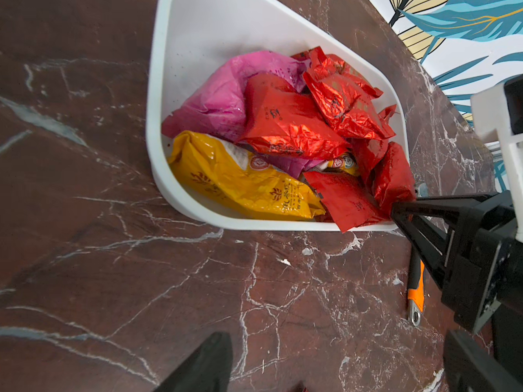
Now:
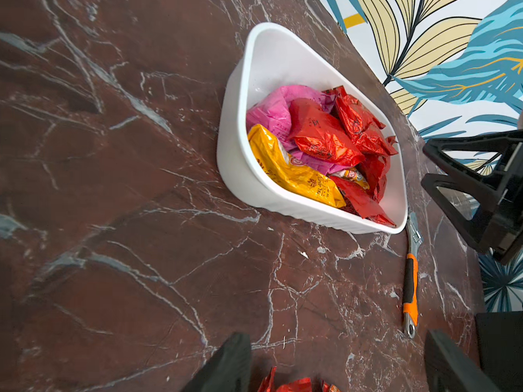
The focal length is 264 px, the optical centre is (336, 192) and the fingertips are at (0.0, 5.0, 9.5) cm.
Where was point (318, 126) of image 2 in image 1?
[279, 117]
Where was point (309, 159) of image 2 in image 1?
[276, 157]
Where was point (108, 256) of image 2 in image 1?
[10, 326]
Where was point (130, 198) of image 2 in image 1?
[33, 246]
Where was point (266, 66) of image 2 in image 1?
[214, 29]
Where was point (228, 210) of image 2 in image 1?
[180, 230]
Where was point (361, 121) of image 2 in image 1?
[342, 100]
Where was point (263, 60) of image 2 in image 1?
[205, 21]
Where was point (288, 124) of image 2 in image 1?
[240, 116]
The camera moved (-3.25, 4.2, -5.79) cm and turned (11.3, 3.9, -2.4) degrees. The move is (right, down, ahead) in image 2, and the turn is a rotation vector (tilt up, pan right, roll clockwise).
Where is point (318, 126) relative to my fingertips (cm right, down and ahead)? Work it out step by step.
Same point in image 1: (279, 117)
Lens distortion: small
Without the rotation = (279, 117) rotated by (-11.3, -3.9, 2.4) degrees = (264, 168)
Shift in x = 264 - 318 = -54 px
Pixels from centre = 264 - 336 = -72 px
Depth = (focal length × move right - pixels from centre × move ahead) / shift = (264 × (-3.25) - (-72) × (-5.79)) / (-54) = (-858 - 416.88) / (-54) = -1274.88 / (-54) = 23.6 cm
Right of the camera ≈ -1.6 cm
Down from the camera ≈ -5.6 cm
From the fingertips = (right, down, depth) - fingertips = (-1.6, -5.6, 23.6) - (0.0, 5.0, 9.5) = (-1.6, -10.6, 14.1) cm
Is that point where the fingertips would close? no
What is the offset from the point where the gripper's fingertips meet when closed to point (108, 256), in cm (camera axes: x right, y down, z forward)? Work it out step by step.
Same point in image 1: (10, 326)
Lens distortion: small
Without the rotation = (10, 326) rotated by (-11.3, -3.9, 2.4) degrees = (-100, 401)
Shift in x = -100 - 108 = -208 px
Pixels from centre = -100 - 336 = -436 px
Depth = (focal length × move right - pixels from centre × move ahead) / shift = (264 × (-3.25) - (-436) × (-5.79)) / (-208) = (-858 - 2524.44) / (-208) = -3382.44 / (-208) = 16.3 cm
Right of the camera ≈ -14.2 cm
Down from the camera ≈ 3.7 cm
From the fingertips = (right, down, depth) - fingertips = (-14.2, 3.7, 16.3) - (0.0, 5.0, 9.5) = (-14.2, -1.3, 6.8) cm
Is that point where the fingertips would close? no
